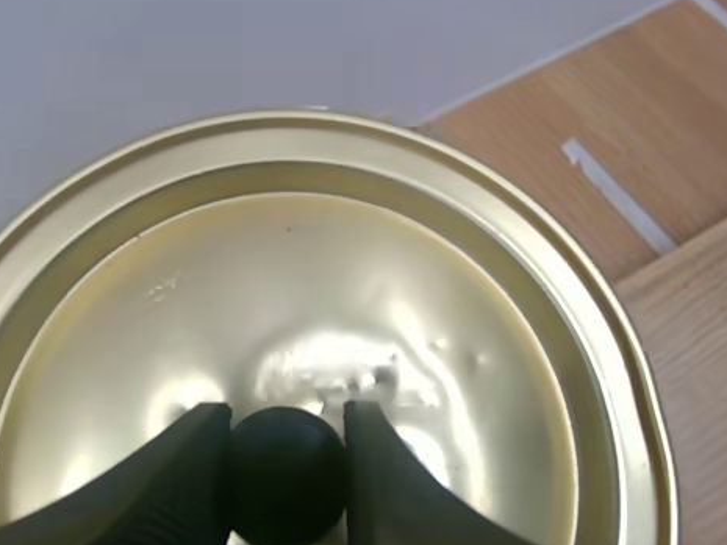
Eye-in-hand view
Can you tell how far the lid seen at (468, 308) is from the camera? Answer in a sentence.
The lid seen at (468, 308) is at a depth of 16.6 cm.
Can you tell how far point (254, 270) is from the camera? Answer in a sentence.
Point (254, 270) is at a depth of 16.6 cm.
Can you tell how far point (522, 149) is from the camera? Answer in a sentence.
Point (522, 149) is at a depth of 37.0 cm.
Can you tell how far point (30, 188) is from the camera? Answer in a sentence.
Point (30, 188) is at a depth of 24.7 cm.
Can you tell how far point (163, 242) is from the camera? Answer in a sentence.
Point (163, 242) is at a depth of 16.6 cm.
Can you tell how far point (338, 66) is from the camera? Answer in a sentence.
Point (338, 66) is at a depth of 28.8 cm.
